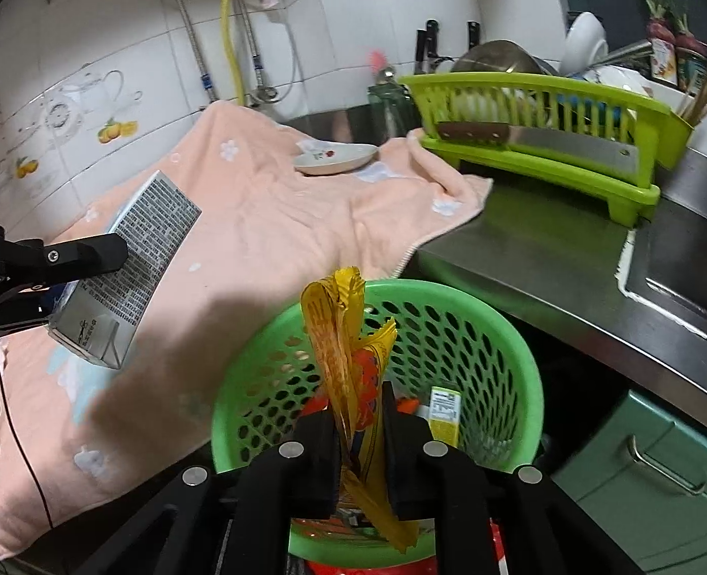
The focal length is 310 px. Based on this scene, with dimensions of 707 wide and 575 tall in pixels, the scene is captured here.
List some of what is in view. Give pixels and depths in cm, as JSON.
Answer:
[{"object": "yellow wrapper", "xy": [346, 373], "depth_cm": 10.2}, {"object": "peach towel", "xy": [265, 230], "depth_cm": 41.6}, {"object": "green basket", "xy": [524, 373], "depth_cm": 21.1}]

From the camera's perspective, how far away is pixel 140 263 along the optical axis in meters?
0.129

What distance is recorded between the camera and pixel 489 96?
1.141 ft

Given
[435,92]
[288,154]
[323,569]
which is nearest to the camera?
[323,569]

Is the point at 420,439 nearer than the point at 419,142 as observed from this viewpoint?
Yes

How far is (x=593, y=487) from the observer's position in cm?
23.9

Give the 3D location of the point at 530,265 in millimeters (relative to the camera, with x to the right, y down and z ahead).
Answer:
(169, -24, 266)

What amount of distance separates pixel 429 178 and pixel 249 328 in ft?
1.135

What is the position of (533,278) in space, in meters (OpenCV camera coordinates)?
(0.164, -0.011, 0.252)

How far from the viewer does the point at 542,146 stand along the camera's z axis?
321 mm

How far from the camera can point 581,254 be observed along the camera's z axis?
26.4 centimetres

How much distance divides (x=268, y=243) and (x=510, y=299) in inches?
11.29

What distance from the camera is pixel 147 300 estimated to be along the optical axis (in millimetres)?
130

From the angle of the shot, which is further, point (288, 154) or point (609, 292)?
point (288, 154)

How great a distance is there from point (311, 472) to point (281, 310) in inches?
10.17

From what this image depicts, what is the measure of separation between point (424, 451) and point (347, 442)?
0.031 m

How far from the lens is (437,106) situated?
16.70 inches

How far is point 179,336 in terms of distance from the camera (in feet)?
0.897
